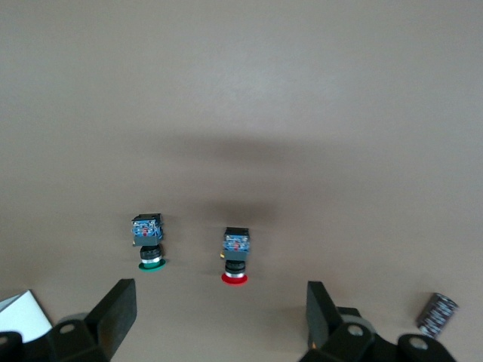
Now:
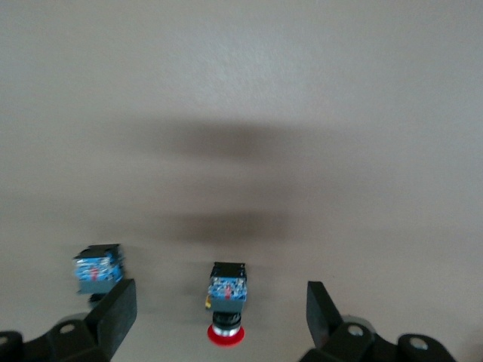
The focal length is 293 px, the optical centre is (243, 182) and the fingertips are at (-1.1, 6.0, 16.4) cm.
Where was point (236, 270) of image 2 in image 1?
[242, 231]
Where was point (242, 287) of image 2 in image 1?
[246, 242]
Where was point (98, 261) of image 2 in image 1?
[147, 222]
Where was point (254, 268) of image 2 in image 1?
[255, 231]
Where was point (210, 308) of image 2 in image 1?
[223, 257]
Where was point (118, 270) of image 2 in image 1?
[159, 231]
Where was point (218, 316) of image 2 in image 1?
[229, 263]
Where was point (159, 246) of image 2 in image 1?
[188, 215]
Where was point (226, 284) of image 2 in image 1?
[235, 240]
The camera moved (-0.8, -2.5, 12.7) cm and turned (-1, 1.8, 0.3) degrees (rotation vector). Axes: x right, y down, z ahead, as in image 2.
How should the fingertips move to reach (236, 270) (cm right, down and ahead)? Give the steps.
Same point in image 1: (242, 231)
Lens distortion: small
With the camera's turn undone = (242, 231) rotated by (1, -1.8, -0.3) degrees = (233, 226)
Shift in y = 226 - 270 = -44 px
Pixels from centre = 226 - 182 = 44 px
Depth = (focal length * move down - pixels from centre * move ahead) / shift = (293 * (-2.5) - 44 * 12.7) / (-44) = (-732.5 - 558.8) / (-44) = -1291.3 / (-44) = 29.3 cm
Right of the camera = (x - centre x) * depth / focal length = (236 - 243) * 29.3 / 293 = -0.7 cm
Down from the camera = (y - centre y) * depth / focal length = (270 - 182) * 29.3 / 293 = 8.8 cm
From the fingertips = (right, down, depth) - fingertips = (-0.7, 8.8, 29.3) - (-1.1, 6.0, 16.4) = (0.4, 2.8, 12.9) cm
Between the fingers? no
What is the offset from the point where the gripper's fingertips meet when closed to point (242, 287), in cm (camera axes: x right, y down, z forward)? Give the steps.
Same point in image 1: (246, 242)
Lens distortion: small
With the camera's turn undone = (246, 242) rotated by (1, -1.8, -0.3) degrees = (237, 237)
Shift in y = 237 - 287 = -50 px
Pixels from centre = 237 - 182 = 55 px
Depth = (focal length * move down - pixels from centre * move ahead) / shift = (293 * (-2.5) - 55 * 12.7) / (-50) = (-732.5 - 698.5) / (-50) = -1431 / (-50) = 28.6 cm
Right of the camera ~ -0.1 cm
Down from the camera ~ 10.4 cm
From the fingertips = (right, down, depth) - fingertips = (-0.1, 10.4, 28.6) - (-1.1, 6.0, 16.4) = (1.0, 4.4, 12.2) cm
Between the fingers? no
